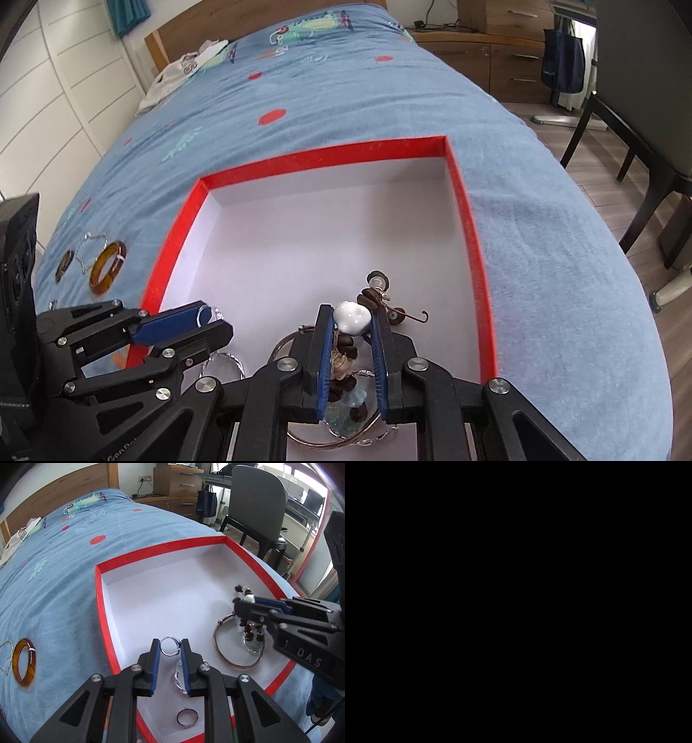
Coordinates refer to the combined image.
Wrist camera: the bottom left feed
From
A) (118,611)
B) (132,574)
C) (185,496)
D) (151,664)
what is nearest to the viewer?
(151,664)

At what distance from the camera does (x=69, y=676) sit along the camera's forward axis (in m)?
0.097

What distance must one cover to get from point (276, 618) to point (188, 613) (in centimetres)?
9.4

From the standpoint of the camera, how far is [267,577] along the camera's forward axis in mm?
143

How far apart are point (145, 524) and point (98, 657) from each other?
341 mm

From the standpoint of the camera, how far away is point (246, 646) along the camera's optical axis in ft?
0.419

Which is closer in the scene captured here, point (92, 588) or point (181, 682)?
point (181, 682)

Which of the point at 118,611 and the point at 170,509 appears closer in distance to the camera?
the point at 118,611

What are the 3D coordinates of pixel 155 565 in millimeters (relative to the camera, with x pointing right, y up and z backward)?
(-22, 60, -179)

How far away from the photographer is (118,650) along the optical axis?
11.6 cm

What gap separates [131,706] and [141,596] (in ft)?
0.427

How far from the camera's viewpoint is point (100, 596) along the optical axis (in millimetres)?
119

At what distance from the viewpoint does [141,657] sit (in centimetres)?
9.5

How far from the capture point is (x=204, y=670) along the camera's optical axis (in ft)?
0.247

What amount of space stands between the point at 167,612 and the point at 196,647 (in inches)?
2.03

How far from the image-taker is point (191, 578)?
7.07 inches

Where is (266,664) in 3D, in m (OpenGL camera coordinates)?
(0.114, -0.067, -0.115)
